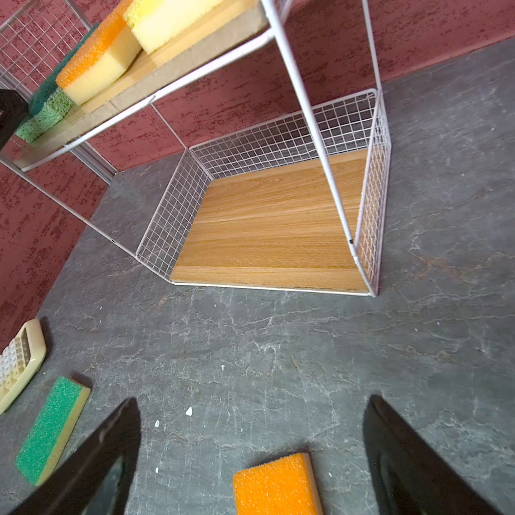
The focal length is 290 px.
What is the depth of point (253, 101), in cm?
56.2
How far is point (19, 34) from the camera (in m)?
0.560
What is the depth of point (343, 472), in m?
0.235
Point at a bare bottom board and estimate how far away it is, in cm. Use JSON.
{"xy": [277, 223], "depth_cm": 39.0}
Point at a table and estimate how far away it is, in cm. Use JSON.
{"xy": [464, 335], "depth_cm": 23.9}
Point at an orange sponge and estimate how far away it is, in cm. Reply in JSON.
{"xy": [274, 483], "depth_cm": 23.6}
